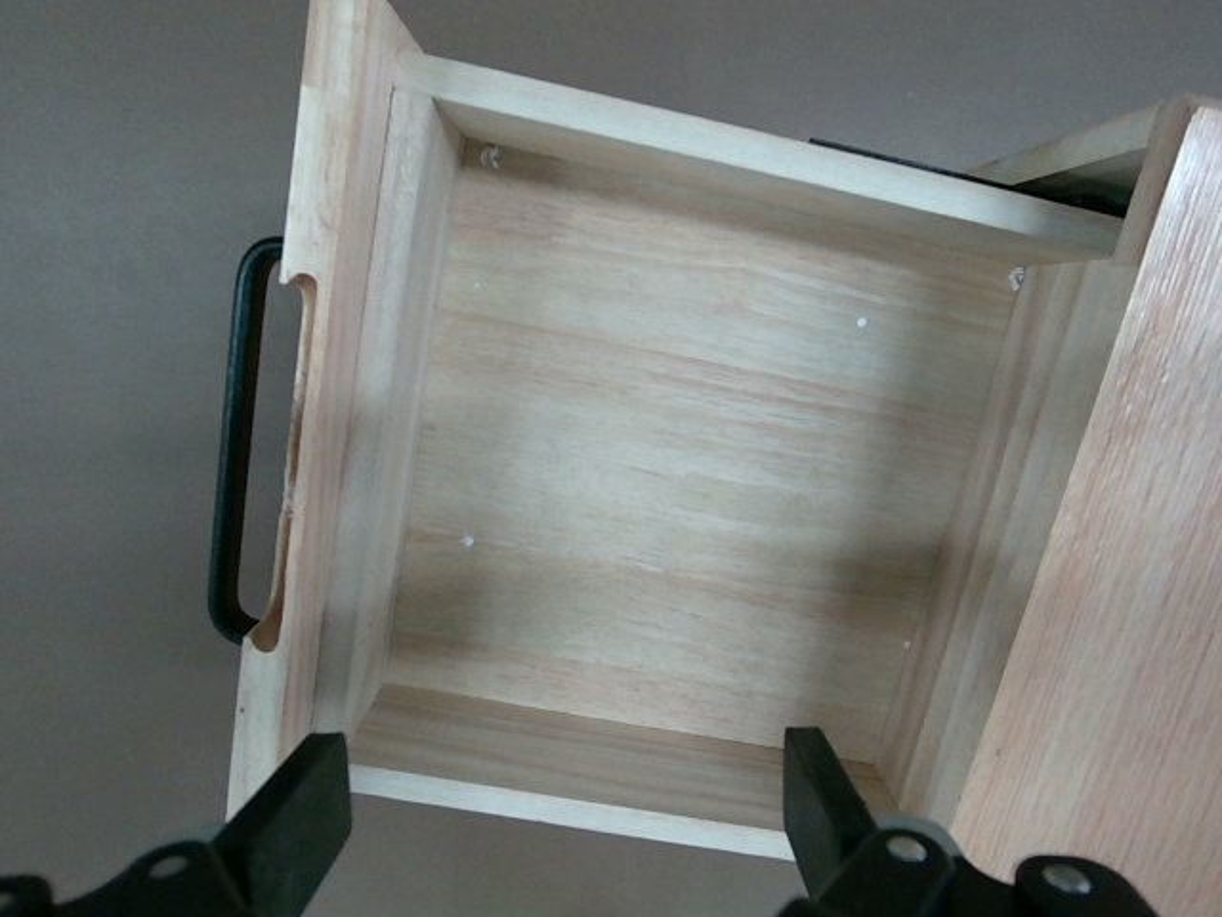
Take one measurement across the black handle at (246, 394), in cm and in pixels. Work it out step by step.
True size ≈ 16.0 cm
Edge pixels: (230, 638), (257, 244)
Size in pixels = √((257 − 230)² + (638 − 244)²) = 395 px
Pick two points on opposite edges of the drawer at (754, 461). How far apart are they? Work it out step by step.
True size ≈ 29.0 cm
Edge pixels: (717, 847), (785, 139)
Size in pixels = √((785 − 717)² + (847 − 139)²) = 711 px
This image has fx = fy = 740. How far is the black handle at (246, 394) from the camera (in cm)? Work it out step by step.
Distance = focal length × true size / size in pixels = 740 × 16.0 / 395 = 30.0 cm
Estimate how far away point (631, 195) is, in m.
0.33
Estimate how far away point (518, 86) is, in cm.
25.4
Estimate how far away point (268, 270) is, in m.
0.28
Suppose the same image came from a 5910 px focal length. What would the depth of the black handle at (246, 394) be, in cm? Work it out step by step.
Distance = focal length × true size / size in pixels = 5910 × 16.0 / 395 = 239.4 cm
